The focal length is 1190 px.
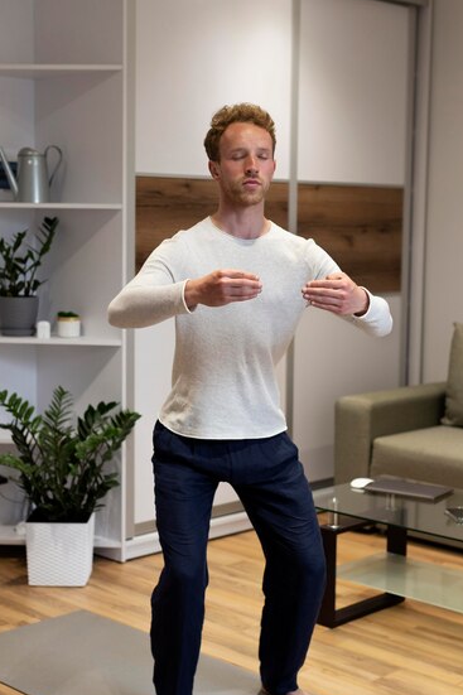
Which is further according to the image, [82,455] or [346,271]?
[346,271]

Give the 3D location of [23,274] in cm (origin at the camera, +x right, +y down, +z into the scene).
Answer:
(-78, -27, 445)

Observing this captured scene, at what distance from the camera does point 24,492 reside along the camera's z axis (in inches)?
184

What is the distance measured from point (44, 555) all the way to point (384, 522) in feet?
4.17

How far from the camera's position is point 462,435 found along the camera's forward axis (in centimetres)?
477

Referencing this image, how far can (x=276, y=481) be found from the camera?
2.91m

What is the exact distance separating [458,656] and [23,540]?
1723 mm

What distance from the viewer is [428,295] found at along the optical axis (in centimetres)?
556

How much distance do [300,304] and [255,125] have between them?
0.44 metres

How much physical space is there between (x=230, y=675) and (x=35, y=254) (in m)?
1.96

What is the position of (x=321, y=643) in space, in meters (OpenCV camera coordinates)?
(0.28, 0.92, 3.67)

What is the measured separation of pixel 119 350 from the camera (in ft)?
14.4

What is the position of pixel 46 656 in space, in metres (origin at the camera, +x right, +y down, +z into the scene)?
(-0.55, 0.92, 3.52)

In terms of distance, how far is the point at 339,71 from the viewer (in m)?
5.12

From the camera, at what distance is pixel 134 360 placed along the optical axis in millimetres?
4418

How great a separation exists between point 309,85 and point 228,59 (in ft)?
1.63

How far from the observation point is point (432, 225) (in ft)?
18.1

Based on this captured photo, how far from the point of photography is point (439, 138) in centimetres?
545

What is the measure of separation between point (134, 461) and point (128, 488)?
11 cm

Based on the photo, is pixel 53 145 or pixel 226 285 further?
pixel 53 145

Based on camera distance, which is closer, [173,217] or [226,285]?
[226,285]

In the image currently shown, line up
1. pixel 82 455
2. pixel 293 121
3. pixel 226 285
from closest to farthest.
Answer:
1. pixel 226 285
2. pixel 82 455
3. pixel 293 121

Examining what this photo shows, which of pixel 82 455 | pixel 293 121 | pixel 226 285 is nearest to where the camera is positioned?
pixel 226 285
